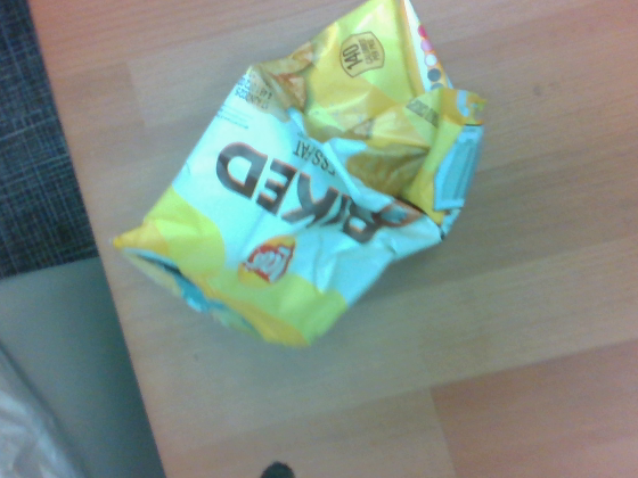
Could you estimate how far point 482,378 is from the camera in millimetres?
300

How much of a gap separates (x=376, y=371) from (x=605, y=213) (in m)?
0.118

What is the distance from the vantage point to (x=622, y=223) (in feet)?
0.962

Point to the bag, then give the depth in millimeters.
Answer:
[313,182], 271 millimeters

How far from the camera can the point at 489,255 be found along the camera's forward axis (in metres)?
0.297

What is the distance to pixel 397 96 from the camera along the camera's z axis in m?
0.285

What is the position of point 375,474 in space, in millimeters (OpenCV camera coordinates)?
(25, 103, 305)

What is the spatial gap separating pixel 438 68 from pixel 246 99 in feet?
0.262

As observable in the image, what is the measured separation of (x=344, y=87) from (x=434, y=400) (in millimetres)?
139

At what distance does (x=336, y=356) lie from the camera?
302 millimetres

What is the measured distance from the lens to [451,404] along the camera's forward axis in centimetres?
30.1

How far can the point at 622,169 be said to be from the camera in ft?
0.959

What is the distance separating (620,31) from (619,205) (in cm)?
7.3

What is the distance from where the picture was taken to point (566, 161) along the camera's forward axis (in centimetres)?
29.4

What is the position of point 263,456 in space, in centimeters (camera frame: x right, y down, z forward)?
(-2.4, 9.6, 30.6)
